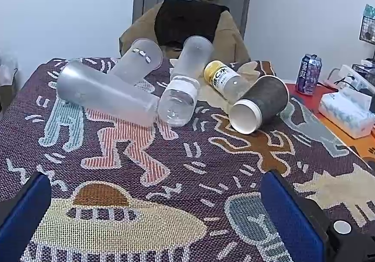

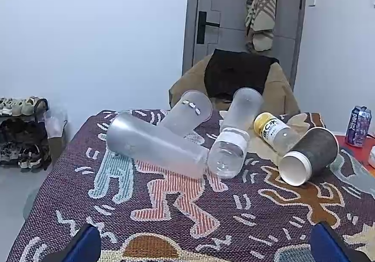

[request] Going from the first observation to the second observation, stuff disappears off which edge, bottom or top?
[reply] bottom
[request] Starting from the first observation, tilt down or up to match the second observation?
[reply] up
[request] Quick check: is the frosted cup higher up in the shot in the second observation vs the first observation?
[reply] no
